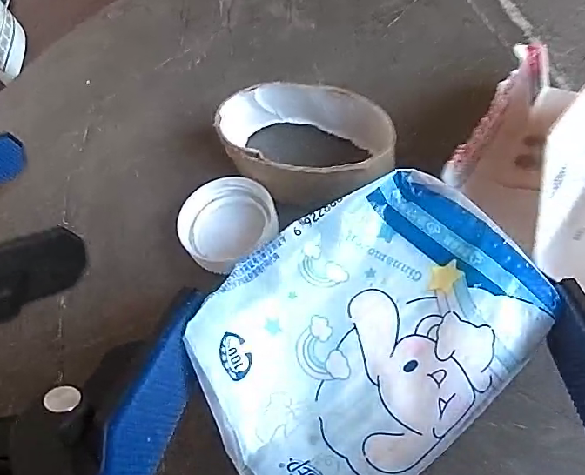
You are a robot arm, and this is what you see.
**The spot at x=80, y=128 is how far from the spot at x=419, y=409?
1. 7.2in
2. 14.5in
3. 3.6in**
1. 7.2in

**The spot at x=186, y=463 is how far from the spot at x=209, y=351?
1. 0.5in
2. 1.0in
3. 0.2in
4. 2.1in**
4. 2.1in

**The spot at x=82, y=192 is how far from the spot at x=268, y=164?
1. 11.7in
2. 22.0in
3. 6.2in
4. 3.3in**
4. 3.3in

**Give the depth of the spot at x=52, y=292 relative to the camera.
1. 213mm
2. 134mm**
2. 134mm

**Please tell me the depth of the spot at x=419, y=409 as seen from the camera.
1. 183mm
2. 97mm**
2. 97mm

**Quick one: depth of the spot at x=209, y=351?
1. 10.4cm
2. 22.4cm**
1. 10.4cm

